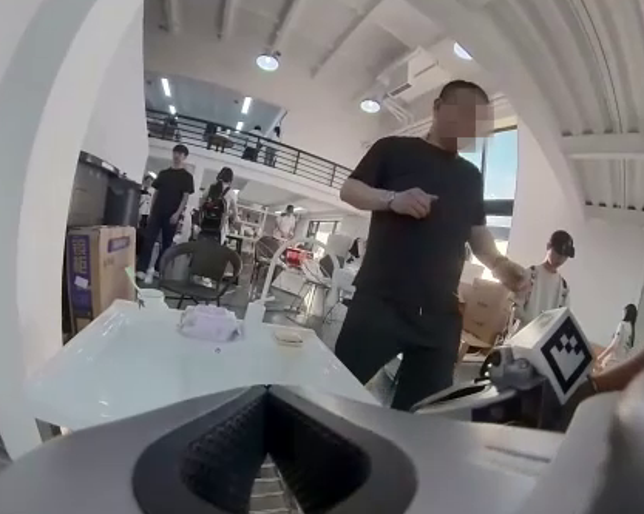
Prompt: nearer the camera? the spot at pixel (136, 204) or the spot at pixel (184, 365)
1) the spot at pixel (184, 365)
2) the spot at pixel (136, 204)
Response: 1

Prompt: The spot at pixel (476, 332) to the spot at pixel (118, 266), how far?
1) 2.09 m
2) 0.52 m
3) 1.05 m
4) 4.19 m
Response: 4

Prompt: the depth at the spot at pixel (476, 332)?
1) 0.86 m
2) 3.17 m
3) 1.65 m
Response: 2

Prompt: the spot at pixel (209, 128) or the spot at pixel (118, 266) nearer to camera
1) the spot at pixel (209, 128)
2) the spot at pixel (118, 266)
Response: 2

